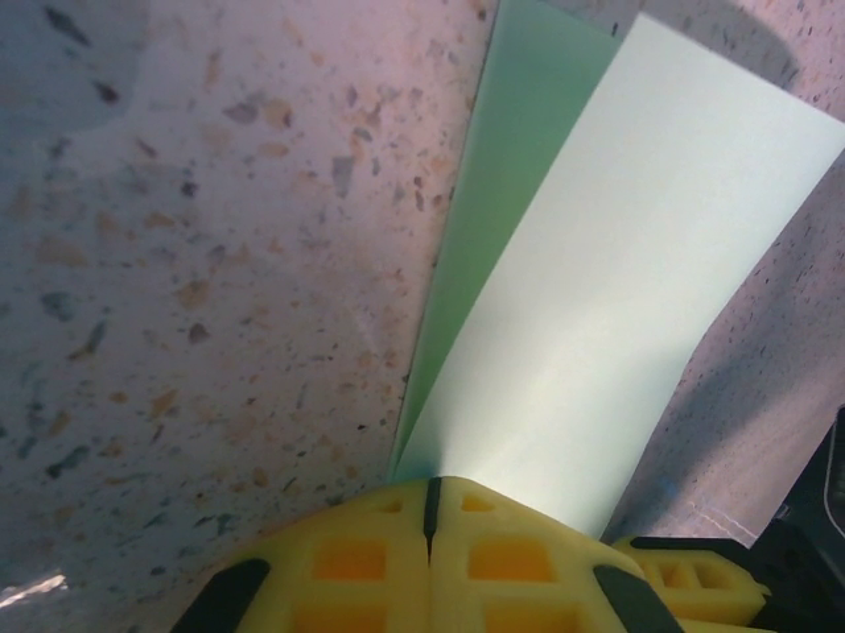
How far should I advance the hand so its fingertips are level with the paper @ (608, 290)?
1.0 inches
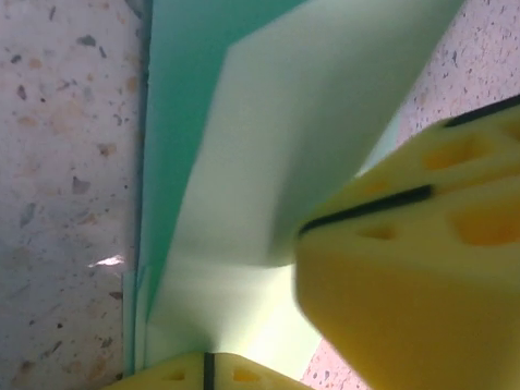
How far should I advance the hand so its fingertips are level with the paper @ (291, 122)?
0.7 inches
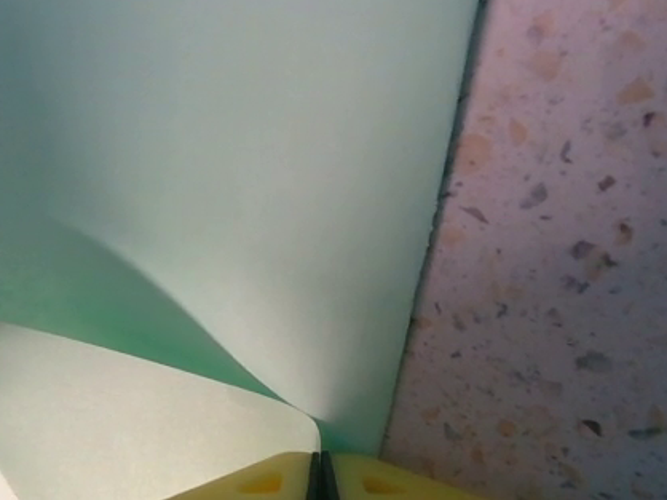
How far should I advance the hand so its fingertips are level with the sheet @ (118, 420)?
1.0 inches
